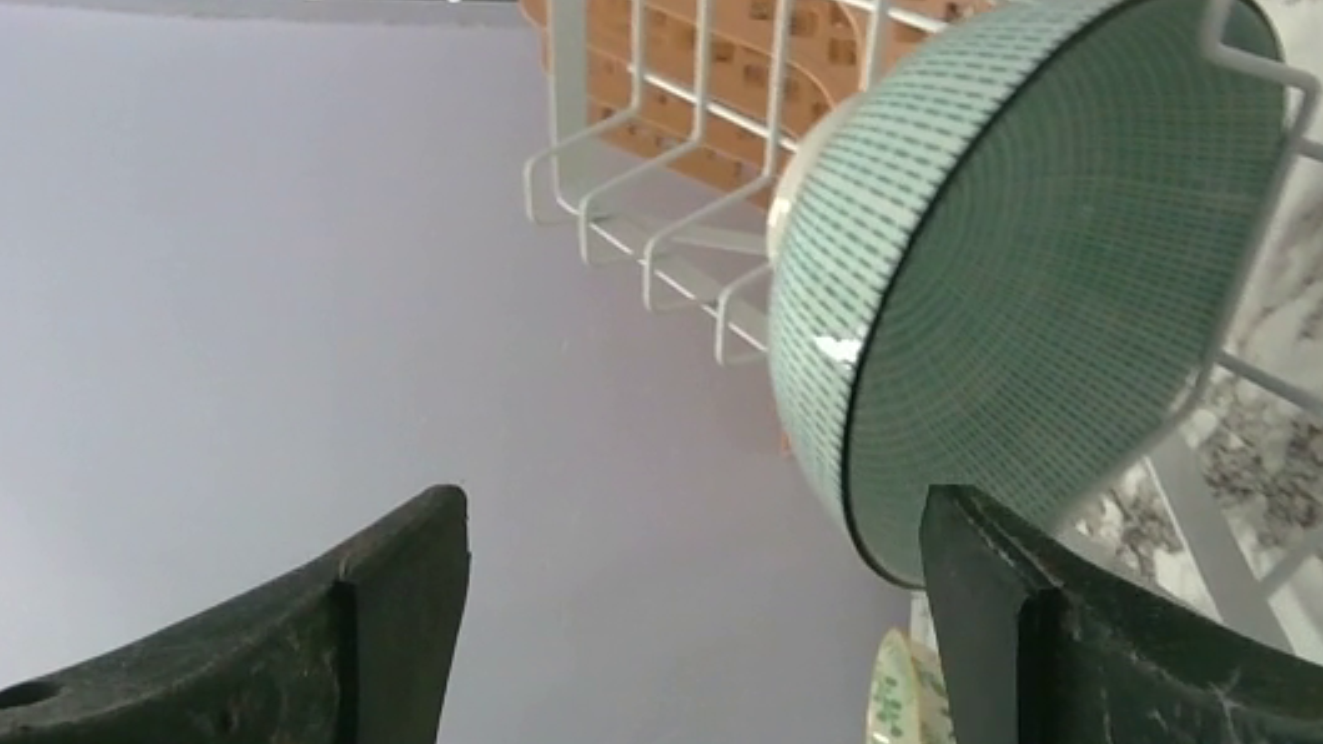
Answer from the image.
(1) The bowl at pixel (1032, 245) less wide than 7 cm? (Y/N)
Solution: N.
